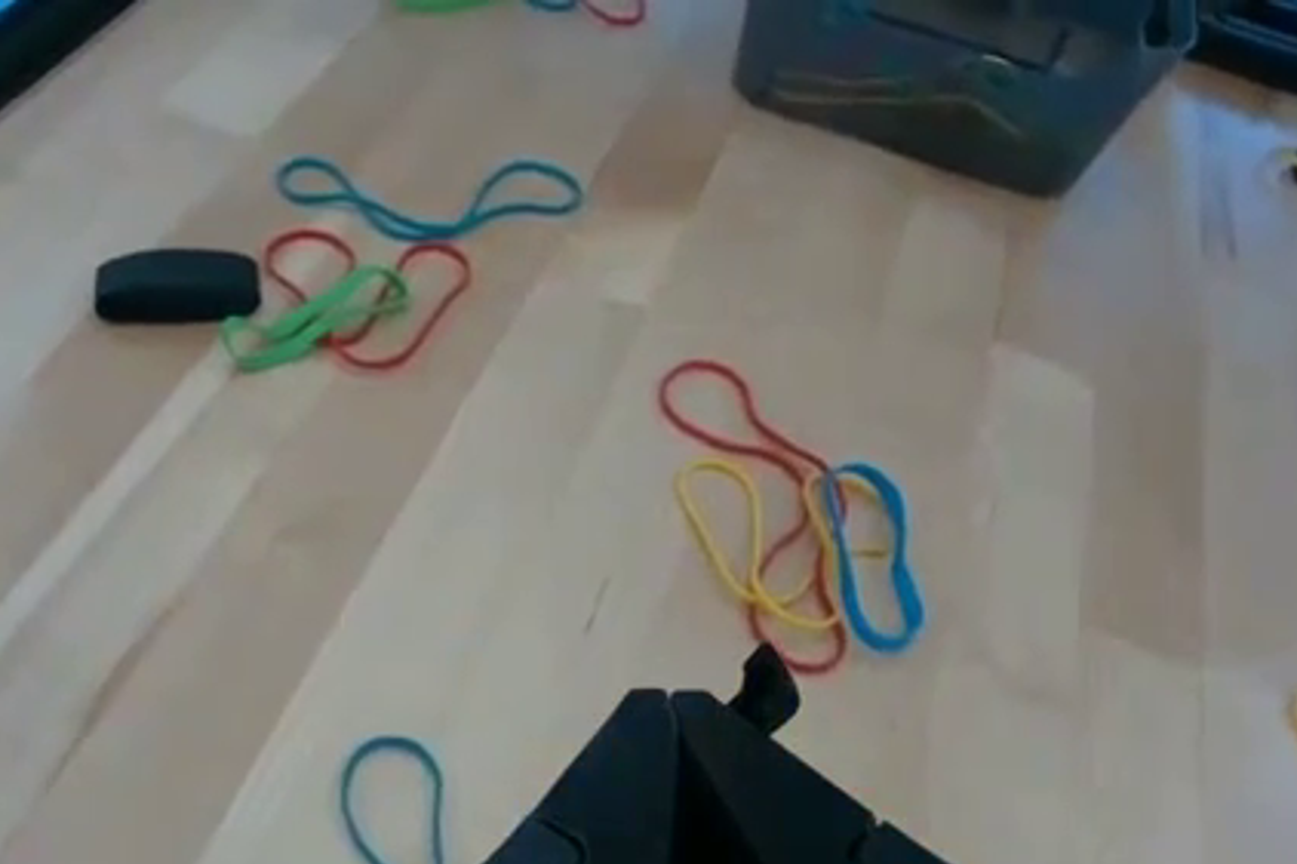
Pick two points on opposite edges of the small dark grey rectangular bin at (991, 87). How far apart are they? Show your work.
True size ≈ 17.3 cm
Edge pixels: (751, 98), (1138, 98)
Size in pixels = 1138 - 751 = 387 px
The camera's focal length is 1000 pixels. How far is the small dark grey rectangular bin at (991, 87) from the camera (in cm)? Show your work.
Distance = focal length × true size / size in pixels = 1000 × 17.3 / 387 = 44.7 cm
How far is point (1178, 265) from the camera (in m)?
0.472
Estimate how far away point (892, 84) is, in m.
0.465
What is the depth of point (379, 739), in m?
0.293
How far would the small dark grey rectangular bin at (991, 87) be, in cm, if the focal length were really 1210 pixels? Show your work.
Distance = focal length × true size / size in pixels = 1210 × 17.3 / 387 = 54.1 cm
